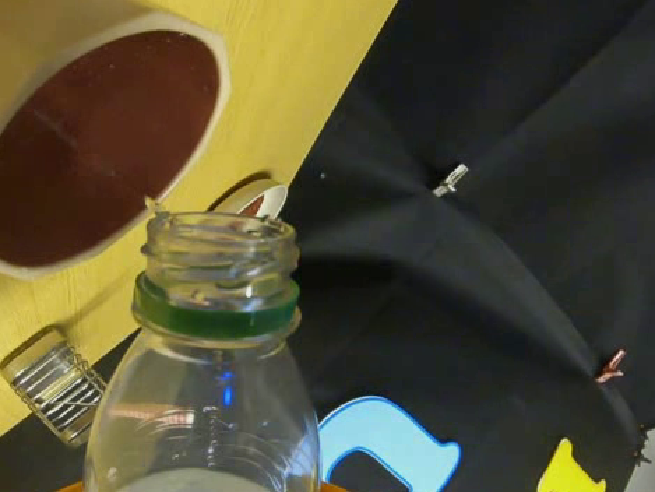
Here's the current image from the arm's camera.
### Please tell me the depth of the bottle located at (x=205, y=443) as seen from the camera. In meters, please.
0.083 m

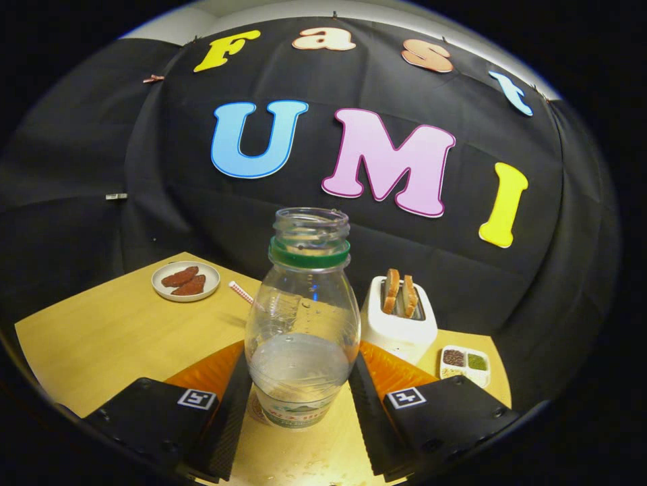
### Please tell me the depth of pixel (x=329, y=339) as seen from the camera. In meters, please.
0.090 m

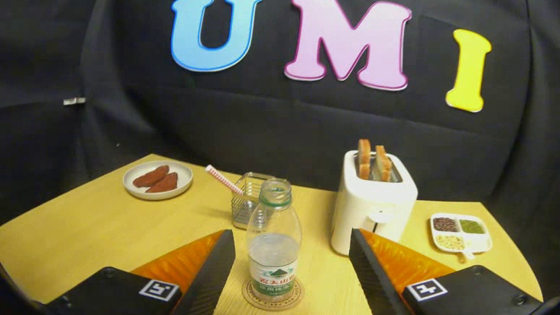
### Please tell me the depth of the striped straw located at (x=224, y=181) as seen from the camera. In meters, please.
0.414 m

